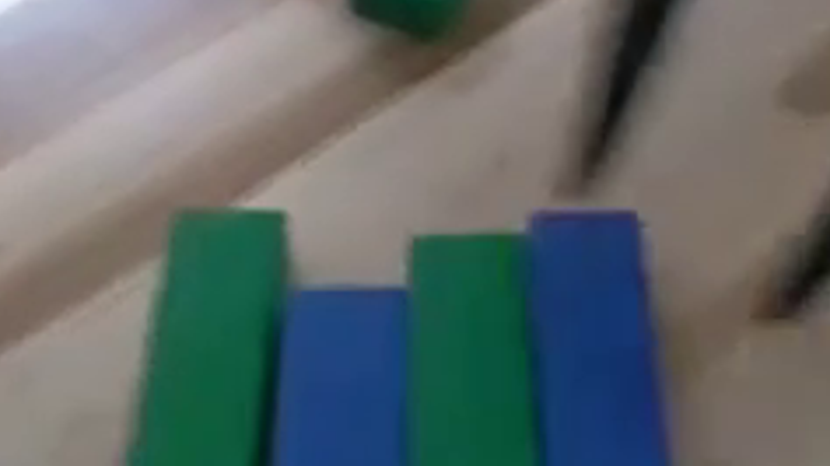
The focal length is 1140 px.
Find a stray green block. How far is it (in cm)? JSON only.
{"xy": [474, 418], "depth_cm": 21.9}
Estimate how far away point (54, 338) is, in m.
0.244
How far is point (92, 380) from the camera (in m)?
0.239
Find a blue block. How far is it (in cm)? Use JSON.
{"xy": [604, 443], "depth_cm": 21.8}
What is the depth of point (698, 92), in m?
0.280
